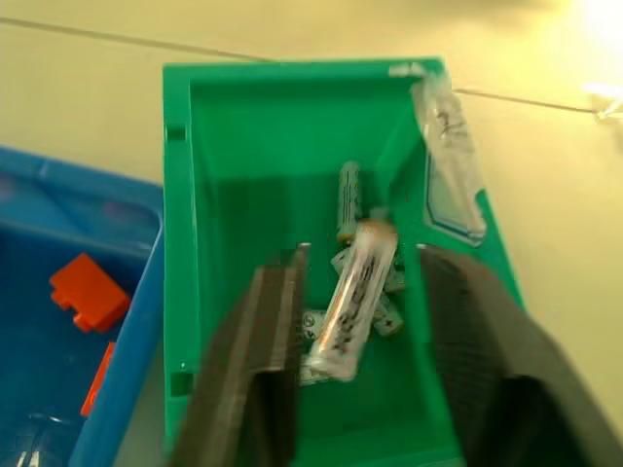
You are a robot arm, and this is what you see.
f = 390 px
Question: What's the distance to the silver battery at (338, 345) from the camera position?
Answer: 18.4 centimetres.

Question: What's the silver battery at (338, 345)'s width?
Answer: 2.2 centimetres.

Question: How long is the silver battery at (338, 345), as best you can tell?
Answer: 8.0 centimetres.

